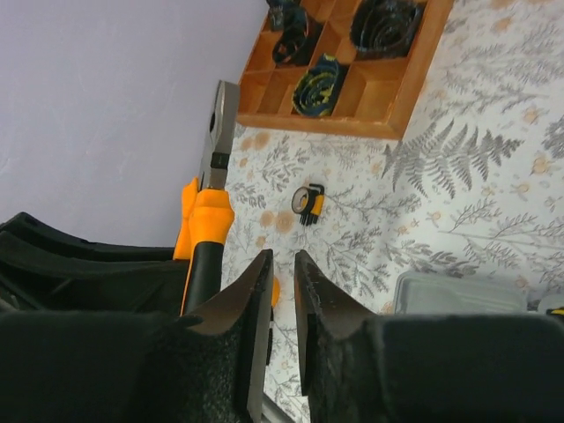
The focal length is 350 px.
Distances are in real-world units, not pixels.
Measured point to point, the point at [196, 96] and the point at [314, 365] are 28.3 in apart.
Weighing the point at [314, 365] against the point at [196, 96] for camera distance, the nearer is the point at [314, 365].
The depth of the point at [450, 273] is 14.5 in.
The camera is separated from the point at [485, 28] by 16.5 in.
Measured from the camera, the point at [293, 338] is 18.6 in away.
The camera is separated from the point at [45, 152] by 21.9 in.
